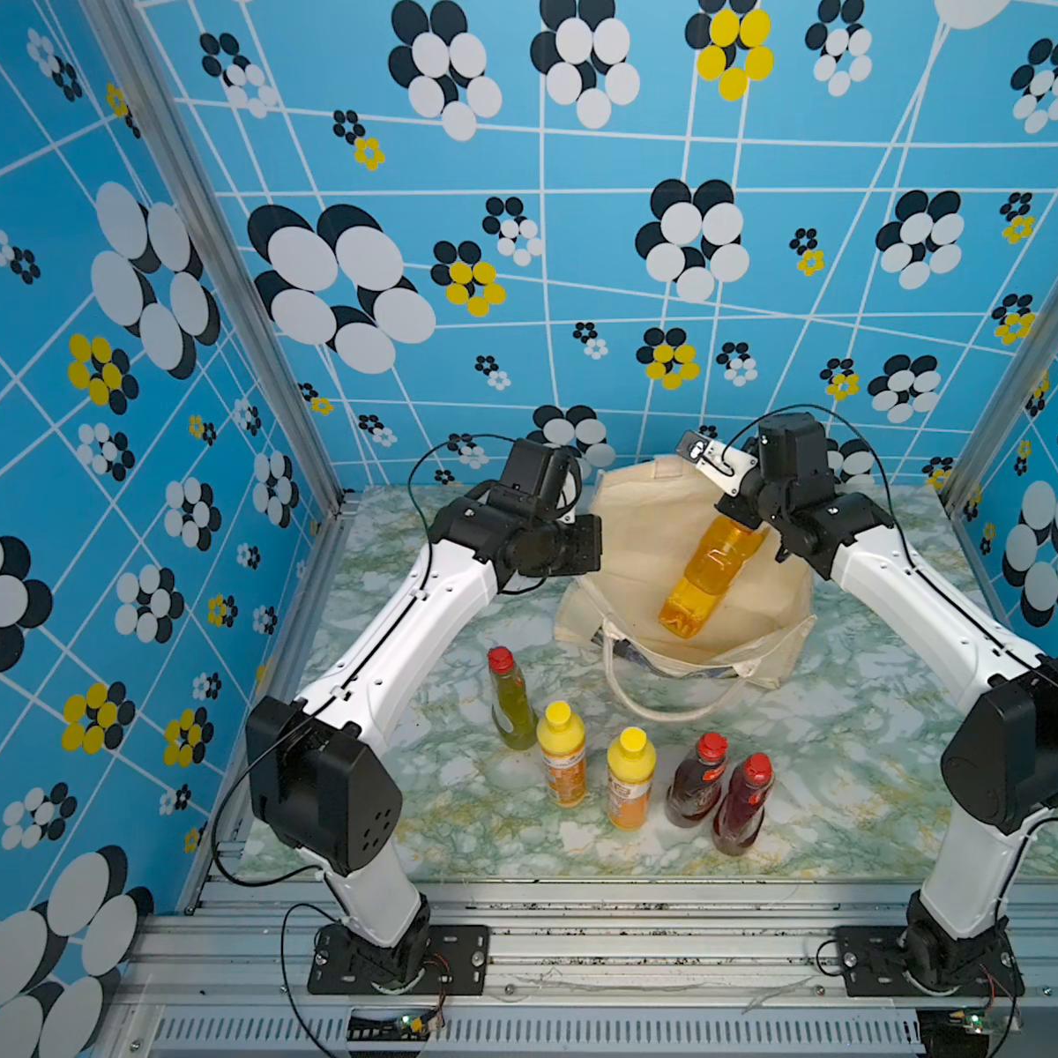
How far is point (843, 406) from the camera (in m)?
1.12
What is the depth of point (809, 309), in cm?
98.9
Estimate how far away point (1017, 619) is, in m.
1.08
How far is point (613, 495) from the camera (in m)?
0.89
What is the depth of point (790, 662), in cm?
88.4
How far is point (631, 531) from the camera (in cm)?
99.8
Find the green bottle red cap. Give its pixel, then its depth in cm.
(515, 718), 81.9 cm
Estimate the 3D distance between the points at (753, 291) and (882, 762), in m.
0.70
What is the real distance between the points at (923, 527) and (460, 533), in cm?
94.6
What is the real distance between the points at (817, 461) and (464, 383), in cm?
65.8
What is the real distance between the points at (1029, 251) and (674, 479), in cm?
59.4
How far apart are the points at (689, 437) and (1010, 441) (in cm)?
69.0
